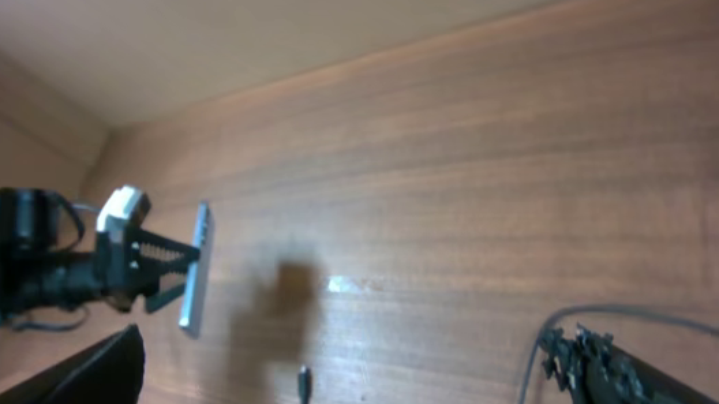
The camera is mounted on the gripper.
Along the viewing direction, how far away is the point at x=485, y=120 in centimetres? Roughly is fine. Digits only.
53

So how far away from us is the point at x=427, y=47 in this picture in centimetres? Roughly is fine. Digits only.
64

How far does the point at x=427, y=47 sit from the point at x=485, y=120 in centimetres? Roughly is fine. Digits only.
18

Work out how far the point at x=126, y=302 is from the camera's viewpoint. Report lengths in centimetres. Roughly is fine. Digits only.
47

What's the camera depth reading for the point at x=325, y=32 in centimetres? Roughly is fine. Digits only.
68

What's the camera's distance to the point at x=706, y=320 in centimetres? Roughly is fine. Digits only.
34

